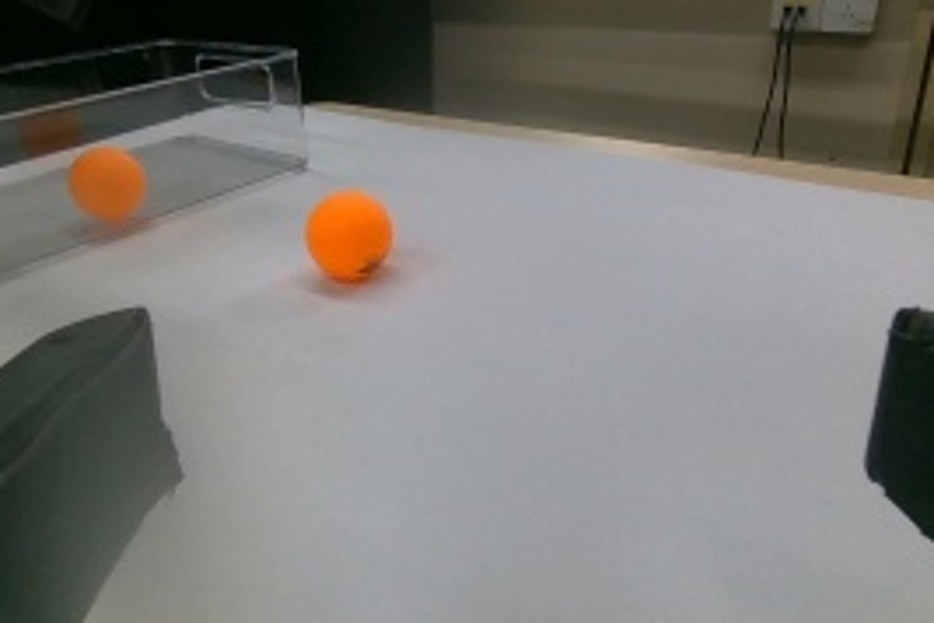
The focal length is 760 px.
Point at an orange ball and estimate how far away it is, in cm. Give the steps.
Location: (348, 225)
Edge pixels: (318, 266), (380, 204)
Apparent span = sqrt((380 - 318)**2 + (266 - 204)**2) = 88 px
Actual span ~ 3.9 cm
Distance from the camera = focal length * actual span / apparent span = 760 * 3.9 / 88 = 33.7 cm
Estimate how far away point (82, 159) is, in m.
0.384
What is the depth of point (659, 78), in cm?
161.5
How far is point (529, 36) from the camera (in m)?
1.771
